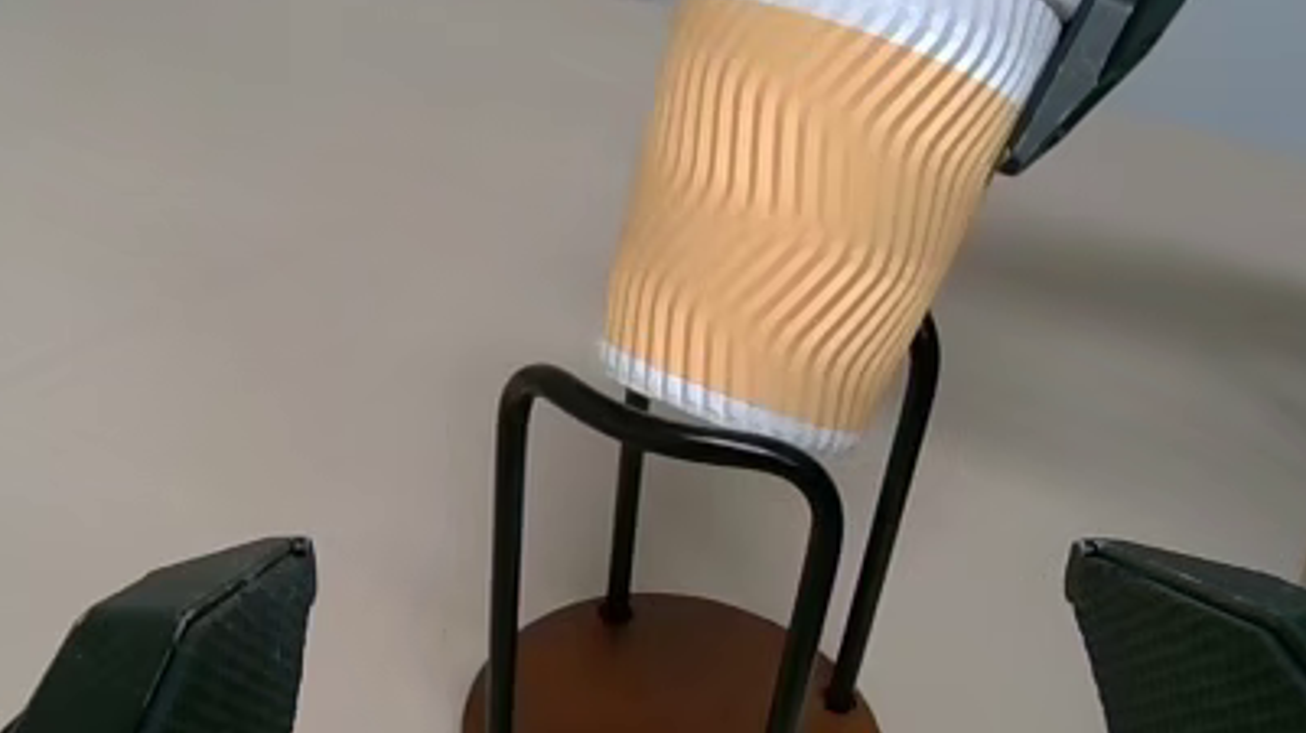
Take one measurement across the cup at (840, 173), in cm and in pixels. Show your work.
Real size ~ 5.9 cm
Opposite edges: (652, 119), (974, 212)
Apparent size = sqrt((974 - 652)**2 + (212 - 119)**2) = 335 px
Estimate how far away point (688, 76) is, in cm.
22.3
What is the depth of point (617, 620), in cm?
32.8
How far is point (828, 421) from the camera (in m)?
0.24
